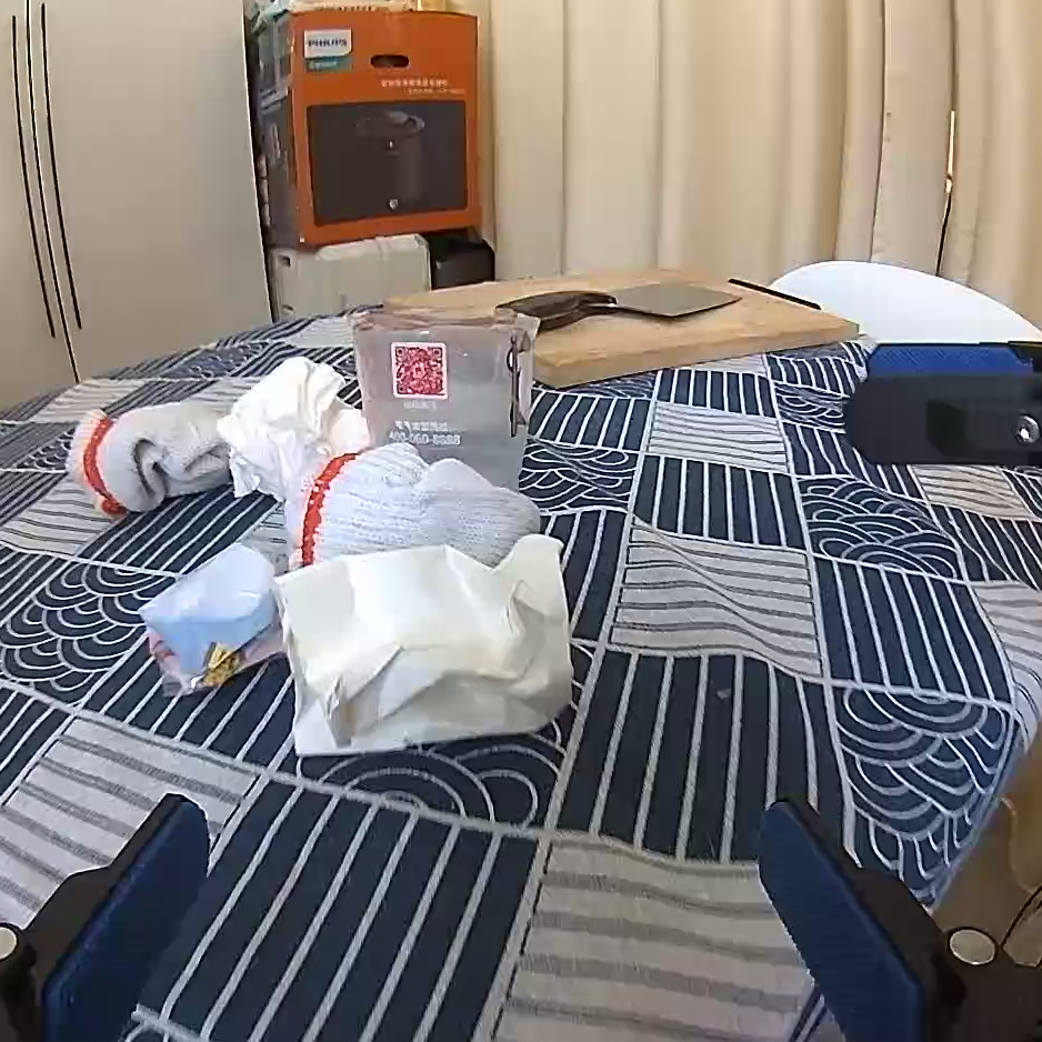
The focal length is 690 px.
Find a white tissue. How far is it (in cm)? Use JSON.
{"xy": [411, 645], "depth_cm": 15.2}
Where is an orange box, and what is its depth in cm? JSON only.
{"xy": [368, 124], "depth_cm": 114.0}
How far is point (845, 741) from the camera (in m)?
0.174
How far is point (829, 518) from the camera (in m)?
0.274
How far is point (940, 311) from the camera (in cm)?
51.2
